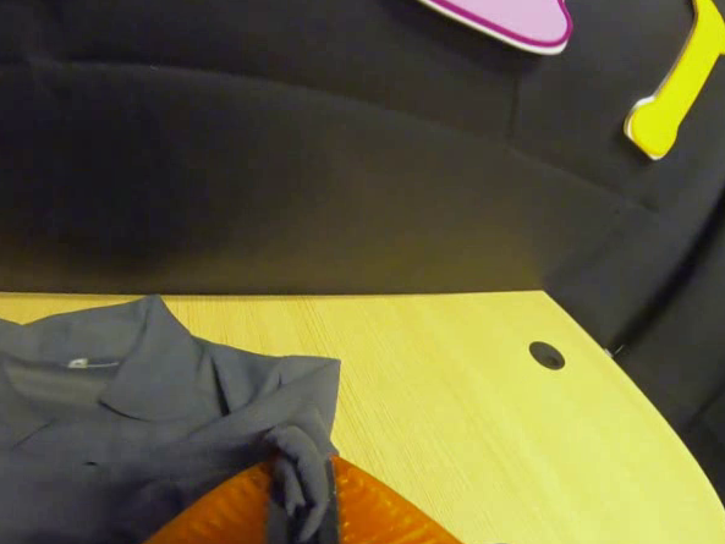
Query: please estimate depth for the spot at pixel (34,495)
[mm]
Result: about 141 mm
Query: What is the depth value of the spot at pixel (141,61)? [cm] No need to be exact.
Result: about 16 cm
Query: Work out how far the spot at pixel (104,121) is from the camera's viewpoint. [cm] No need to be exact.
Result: about 18 cm
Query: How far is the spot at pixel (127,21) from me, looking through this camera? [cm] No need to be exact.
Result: about 13 cm
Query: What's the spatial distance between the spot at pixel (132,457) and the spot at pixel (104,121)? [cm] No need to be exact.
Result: about 25 cm
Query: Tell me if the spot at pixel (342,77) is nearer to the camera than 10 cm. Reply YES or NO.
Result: NO
